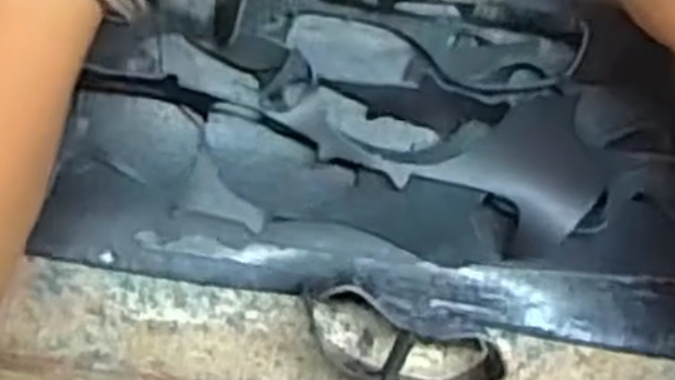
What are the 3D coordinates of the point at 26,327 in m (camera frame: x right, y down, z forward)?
(-0.131, 0.058, 0.432)

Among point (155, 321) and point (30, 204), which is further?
point (155, 321)

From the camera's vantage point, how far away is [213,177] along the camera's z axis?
0.45 metres

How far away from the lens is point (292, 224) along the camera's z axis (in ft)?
1.47

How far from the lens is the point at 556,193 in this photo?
0.45 meters

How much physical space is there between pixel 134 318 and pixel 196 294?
28 mm

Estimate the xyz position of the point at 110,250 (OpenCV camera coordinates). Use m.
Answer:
(-0.095, 0.025, 0.433)

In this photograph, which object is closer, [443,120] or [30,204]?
[30,204]

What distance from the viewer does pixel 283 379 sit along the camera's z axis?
448mm

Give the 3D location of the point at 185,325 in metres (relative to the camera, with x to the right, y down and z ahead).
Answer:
(-0.065, 0.058, 0.444)

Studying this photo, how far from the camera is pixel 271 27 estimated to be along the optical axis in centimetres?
45.5

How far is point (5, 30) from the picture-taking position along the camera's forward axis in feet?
1.06

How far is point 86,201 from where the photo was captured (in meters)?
0.44

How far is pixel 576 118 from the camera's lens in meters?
0.48

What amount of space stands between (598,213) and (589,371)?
0.229ft

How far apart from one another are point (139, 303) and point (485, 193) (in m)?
0.15

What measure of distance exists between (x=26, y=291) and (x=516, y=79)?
0.758ft

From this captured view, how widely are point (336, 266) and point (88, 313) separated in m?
0.11

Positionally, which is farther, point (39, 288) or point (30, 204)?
point (39, 288)

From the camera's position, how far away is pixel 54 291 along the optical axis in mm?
435

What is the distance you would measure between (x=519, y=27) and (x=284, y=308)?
0.16 m
